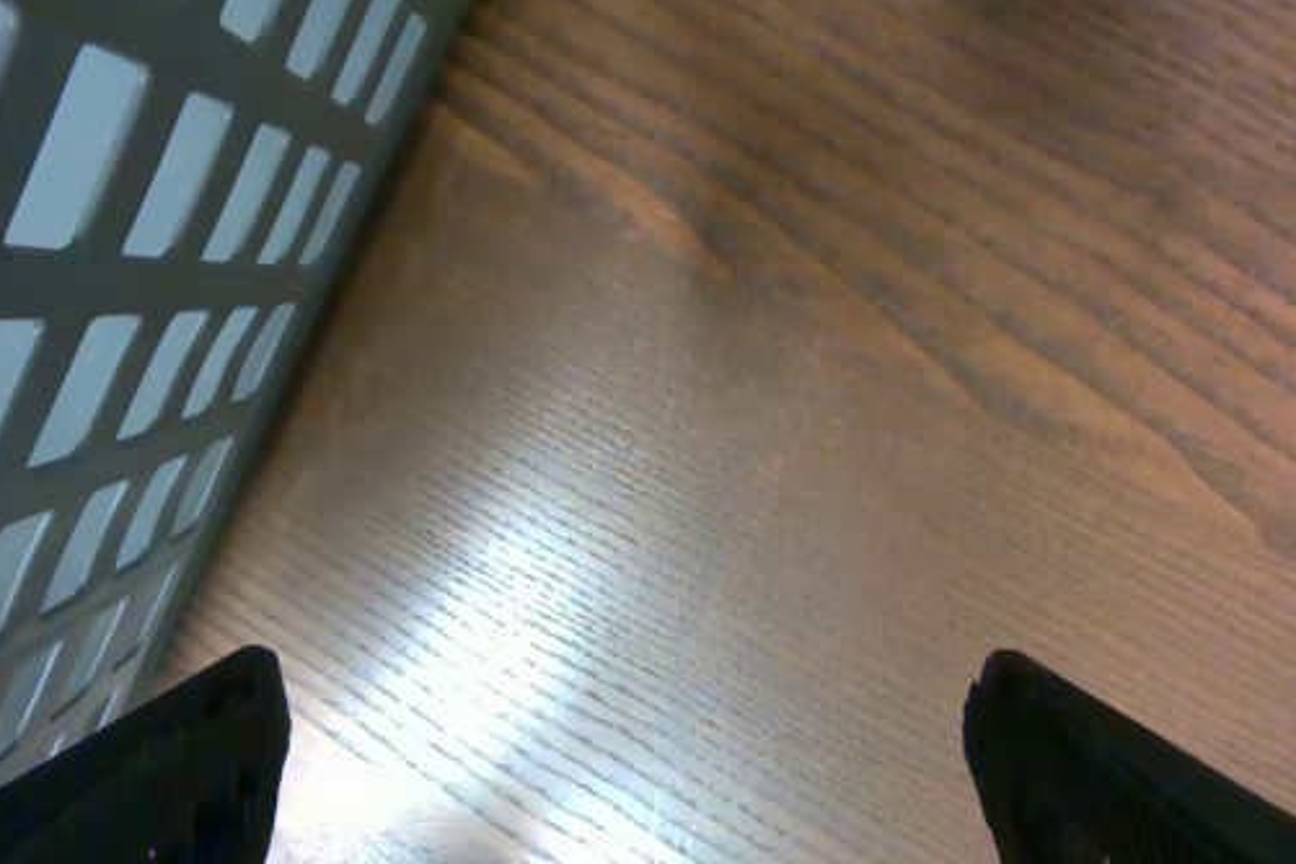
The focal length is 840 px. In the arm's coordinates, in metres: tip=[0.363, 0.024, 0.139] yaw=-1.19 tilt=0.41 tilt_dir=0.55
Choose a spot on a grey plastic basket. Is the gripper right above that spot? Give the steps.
Grey plastic basket: at (133, 205)
Spot straight below the gripper: (652, 490)
Offset right in the image ≈ -0.070 m
Offset up in the image ≈ 0.059 m
Image right, in the arm's axes = (cos(yaw), sin(yaw)) = (cos(-1.19), sin(-1.19)) = (0.372, -0.928)
Image up, in the arm's axes = (-sin(yaw), cos(yaw)) = (0.928, 0.372)
Move = offset right × image right + offset up × image up = -0.070 × (0.372, -0.928) + 0.059 × (0.928, 0.372) = (0.029, 0.087) m
Target = tip + move = (0.363, 0.024) + (0.029, 0.087) = (0.392, 0.111) m
Distance to move = √(0.029² + 0.087²) = 0.092 m
Lined up (within 0.02 m)? 0.092 ≥ 0.02, so no
